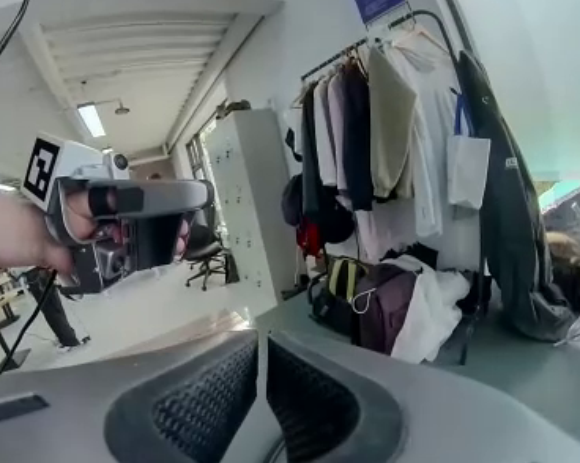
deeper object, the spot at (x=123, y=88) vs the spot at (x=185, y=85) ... The spot at (x=185, y=85).
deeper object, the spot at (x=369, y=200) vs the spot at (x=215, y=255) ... The spot at (x=215, y=255).
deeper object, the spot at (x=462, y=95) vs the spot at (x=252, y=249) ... The spot at (x=252, y=249).
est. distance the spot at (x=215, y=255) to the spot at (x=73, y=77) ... 2.82 m.
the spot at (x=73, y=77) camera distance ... 1.73 m.
